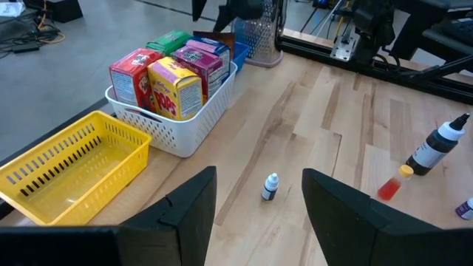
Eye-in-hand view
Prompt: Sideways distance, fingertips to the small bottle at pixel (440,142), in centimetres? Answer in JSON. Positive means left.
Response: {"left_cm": -29.1}

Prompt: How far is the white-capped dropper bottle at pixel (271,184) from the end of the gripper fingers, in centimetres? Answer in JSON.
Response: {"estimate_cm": 21.8}

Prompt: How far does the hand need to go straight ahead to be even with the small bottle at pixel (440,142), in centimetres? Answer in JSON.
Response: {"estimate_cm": 23.4}

